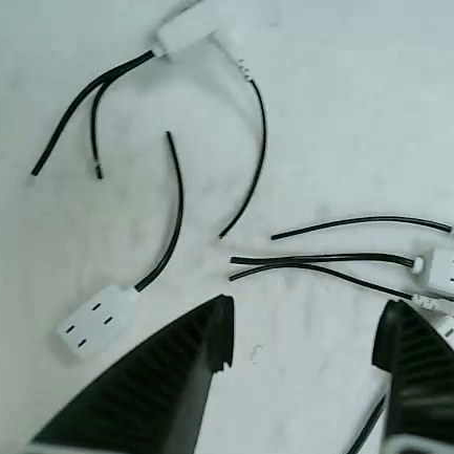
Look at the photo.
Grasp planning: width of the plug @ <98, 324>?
3.2 cm

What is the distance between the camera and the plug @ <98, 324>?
31.9 cm

